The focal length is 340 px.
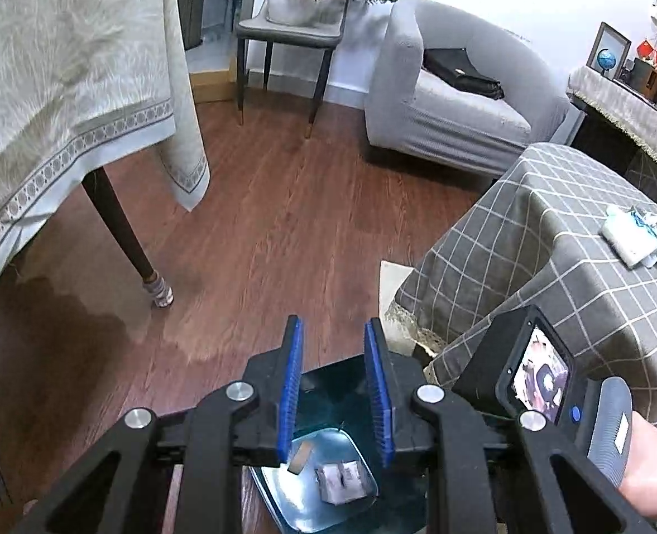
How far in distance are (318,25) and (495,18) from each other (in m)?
0.89

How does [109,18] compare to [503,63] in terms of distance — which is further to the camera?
[503,63]

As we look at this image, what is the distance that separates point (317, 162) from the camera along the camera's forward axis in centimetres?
122.9

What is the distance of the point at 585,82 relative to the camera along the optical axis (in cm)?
119.7

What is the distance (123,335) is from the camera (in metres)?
0.64

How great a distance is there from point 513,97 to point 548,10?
67.5 centimetres

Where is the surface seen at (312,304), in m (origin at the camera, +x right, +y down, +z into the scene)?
(-0.038, 0.088, 0.805)

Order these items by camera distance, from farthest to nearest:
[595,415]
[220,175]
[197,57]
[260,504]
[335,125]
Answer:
[197,57]
[335,125]
[220,175]
[260,504]
[595,415]

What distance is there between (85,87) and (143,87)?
0.08 metres

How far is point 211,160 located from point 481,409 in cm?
117.7

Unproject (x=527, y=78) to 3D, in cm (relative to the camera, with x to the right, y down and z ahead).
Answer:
(79.4, -73.1, 104.2)

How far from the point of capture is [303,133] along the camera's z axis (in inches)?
54.00

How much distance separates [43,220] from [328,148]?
1.19m

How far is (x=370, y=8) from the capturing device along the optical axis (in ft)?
4.19

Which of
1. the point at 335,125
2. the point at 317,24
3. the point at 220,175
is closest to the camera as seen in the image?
the point at 220,175

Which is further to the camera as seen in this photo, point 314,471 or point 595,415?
point 314,471

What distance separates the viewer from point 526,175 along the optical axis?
316mm

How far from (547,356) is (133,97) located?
0.45m

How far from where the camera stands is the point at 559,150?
0.41m

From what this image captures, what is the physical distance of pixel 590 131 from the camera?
4.052 ft

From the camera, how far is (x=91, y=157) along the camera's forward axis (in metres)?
0.30

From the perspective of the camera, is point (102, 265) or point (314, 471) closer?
point (314, 471)

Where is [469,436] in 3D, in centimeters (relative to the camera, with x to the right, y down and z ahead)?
(3.1, 3.8, 6.5)
